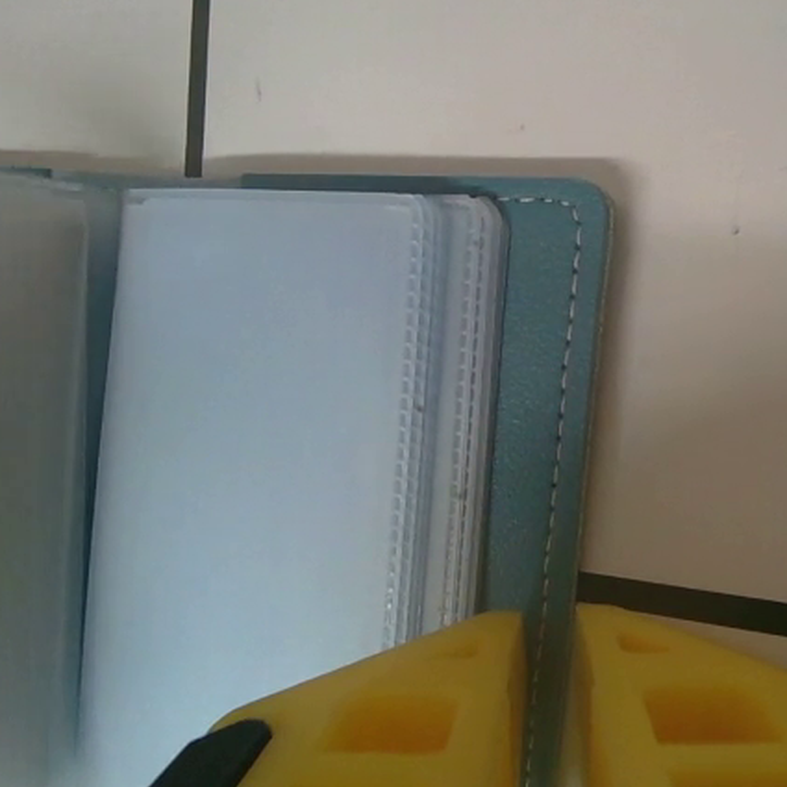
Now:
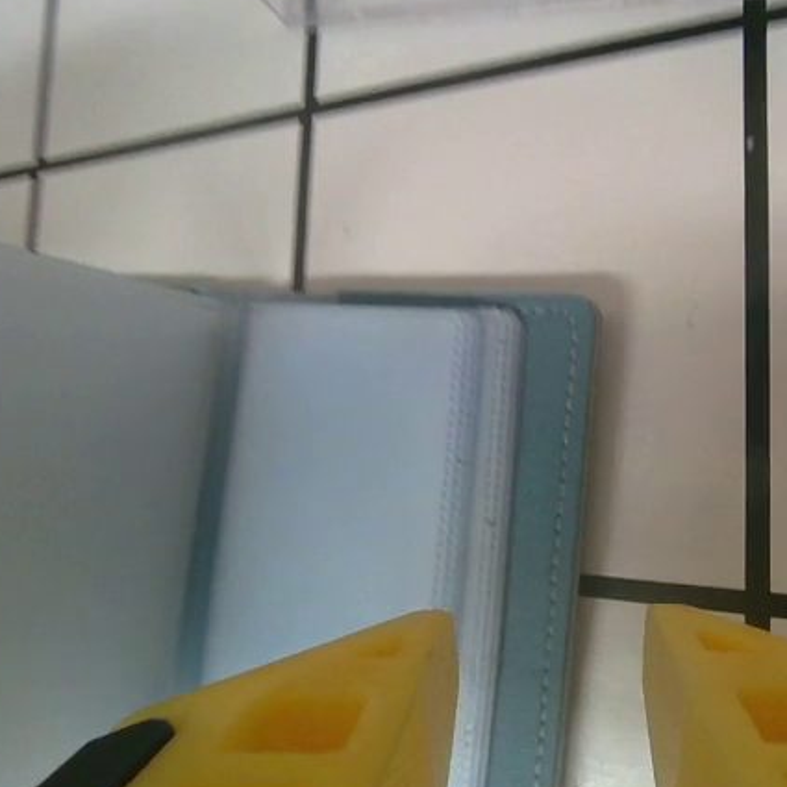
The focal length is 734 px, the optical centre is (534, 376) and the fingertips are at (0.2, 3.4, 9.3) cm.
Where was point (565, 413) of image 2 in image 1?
[564, 346]
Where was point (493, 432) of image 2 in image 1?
[461, 369]
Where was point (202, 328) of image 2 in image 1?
[62, 225]
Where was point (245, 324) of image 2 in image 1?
[120, 219]
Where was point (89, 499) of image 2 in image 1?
out of view
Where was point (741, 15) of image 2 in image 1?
out of view
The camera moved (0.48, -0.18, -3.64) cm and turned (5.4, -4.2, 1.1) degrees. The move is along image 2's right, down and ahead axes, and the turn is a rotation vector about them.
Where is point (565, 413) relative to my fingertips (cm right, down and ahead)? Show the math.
In image 1: (564, 346)
Lens distortion: small
Without the rotation = (564, 346) rotated by (-5.4, 4.2, -1.1) degrees = (618, 414)
Parallax in x = 618 - 565 = 53 px
Pixels from centre = 618 - 534 = 84 px
Depth = (focal length * move right - pixels from centre * move ahead) / parallax = (734 * 0.48 - 84 * (-3.64)) / 53 = (352.32 - (-305.76)) / 53 = 658.08 / 53 = 12.4 cm
Right of the camera = (x - centre x) * depth / focal length = (565 - 534) * 12.4 / 734 = 0.5 cm
Down from the camera = (y - centre y) * depth / focal length = (413 - 376) * 12.4 / 734 = 0.6 cm
Offset = (right, down, depth) - fingertips = (0.5, 0.6, 12.4) - (0.2, 3.4, 9.3) = (0.3, -2.8, 3.1) cm
Between the fingers? no
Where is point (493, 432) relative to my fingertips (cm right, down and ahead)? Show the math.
In image 1: (461, 369)
Lens distortion: small
Without the rotation = (461, 369) rotated by (-5.4, 4.2, -1.1) degrees = (515, 439)
Parallax in x = 515 - 493 = 22 px
Pixels from centre = 515 - 534 = -19 px
Depth = (focal length * move right - pixels from centre * move ahead) / parallax = (734 * 0.48 - (-19) * (-3.64)) / 22 = (352.32 - 69.16) / 22 = 283.16 / 22 = 12.9 cm
Right of the camera = (x - centre x) * depth / focal length = (493 - 534) * 12.9 / 734 = -0.7 cm
Down from the camera = (y - centre y) * depth / focal length = (432 - 376) * 12.9 / 734 = 1.0 cm
Offset = (right, down, depth) - fingertips = (-0.7, 1.0, 12.9) - (0.2, 3.4, 9.3) = (-0.9, -2.4, 3.6) cm
Between the fingers? no
